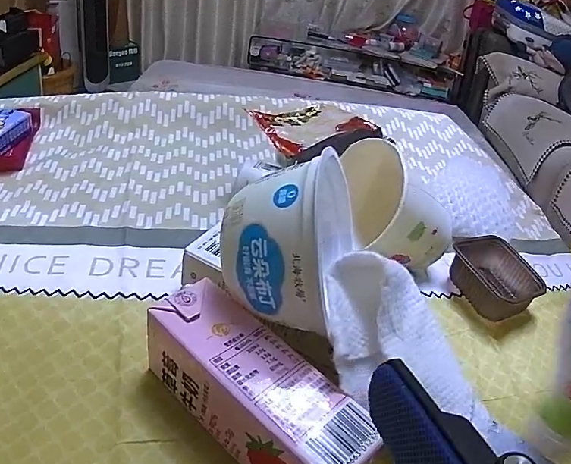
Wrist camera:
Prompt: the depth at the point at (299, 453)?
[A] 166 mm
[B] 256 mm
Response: [A] 166 mm

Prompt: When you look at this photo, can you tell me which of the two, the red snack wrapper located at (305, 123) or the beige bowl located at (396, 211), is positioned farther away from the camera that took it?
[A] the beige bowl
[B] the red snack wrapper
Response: [B] the red snack wrapper

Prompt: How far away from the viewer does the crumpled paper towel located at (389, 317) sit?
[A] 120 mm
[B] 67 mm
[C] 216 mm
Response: [C] 216 mm

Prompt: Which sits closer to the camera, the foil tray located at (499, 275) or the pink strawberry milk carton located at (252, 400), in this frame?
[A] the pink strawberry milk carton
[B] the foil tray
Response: [A] the pink strawberry milk carton

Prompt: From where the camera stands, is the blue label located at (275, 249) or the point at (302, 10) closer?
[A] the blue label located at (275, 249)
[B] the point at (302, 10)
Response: [A] the blue label located at (275, 249)

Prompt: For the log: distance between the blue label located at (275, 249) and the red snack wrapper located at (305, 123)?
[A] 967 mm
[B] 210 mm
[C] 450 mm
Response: [B] 210 mm

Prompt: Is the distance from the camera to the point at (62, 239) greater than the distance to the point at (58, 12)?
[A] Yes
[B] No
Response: [B] No

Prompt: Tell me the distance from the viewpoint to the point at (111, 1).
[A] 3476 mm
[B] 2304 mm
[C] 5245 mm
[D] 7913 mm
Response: [B] 2304 mm

